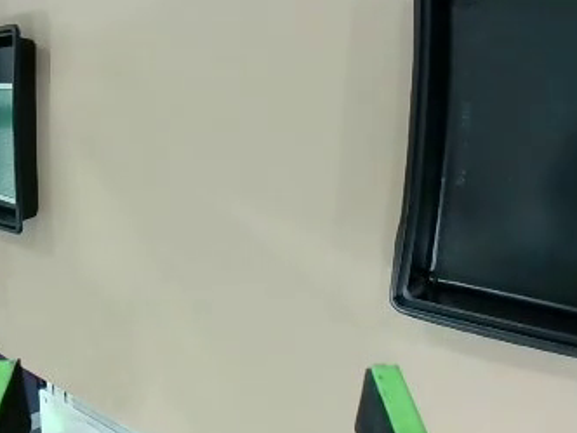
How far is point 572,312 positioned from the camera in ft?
1.000

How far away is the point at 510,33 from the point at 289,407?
0.278 meters

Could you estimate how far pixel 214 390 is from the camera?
45.5 centimetres

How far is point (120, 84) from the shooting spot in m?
0.464

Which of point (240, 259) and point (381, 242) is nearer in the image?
point (381, 242)

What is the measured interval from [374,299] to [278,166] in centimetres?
10.4

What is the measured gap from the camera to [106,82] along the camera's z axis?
473 millimetres

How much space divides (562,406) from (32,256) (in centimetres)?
47.8

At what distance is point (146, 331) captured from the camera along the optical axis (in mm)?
487

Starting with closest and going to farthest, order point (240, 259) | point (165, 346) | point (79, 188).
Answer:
point (240, 259) < point (165, 346) < point (79, 188)

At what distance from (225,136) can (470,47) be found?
0.177 meters

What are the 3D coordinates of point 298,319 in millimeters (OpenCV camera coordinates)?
(7, 67, 406)

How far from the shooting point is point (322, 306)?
0.394 metres

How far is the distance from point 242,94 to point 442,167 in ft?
0.477

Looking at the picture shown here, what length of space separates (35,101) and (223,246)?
0.787 ft

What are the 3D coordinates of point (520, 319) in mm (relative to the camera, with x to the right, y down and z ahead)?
(120, 52, 302)

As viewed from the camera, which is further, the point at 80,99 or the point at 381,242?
the point at 80,99

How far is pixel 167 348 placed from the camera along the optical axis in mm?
476

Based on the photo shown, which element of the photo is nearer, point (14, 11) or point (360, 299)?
point (360, 299)

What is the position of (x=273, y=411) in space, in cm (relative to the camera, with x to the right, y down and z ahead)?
(-0.8, 13.8, 42.8)

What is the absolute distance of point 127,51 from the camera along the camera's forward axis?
45.6cm

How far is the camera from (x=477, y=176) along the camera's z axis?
327 mm

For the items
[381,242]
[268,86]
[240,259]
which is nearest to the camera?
[381,242]
